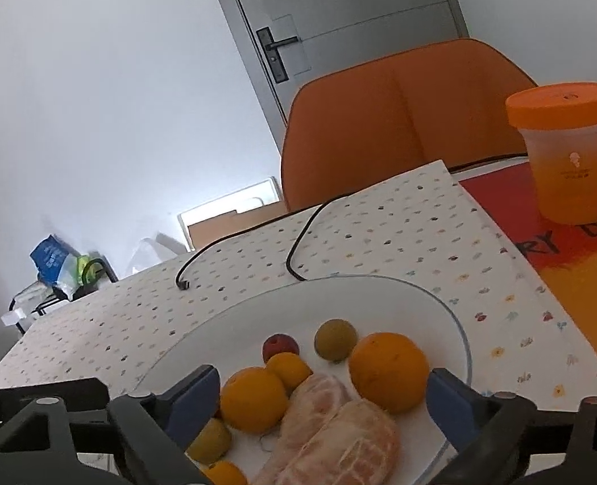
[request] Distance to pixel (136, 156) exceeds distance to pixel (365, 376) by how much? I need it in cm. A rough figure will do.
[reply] 154
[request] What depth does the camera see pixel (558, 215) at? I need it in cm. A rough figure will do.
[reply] 31
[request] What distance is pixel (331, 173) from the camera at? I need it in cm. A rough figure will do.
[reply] 68
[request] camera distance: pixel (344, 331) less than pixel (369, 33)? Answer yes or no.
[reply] yes
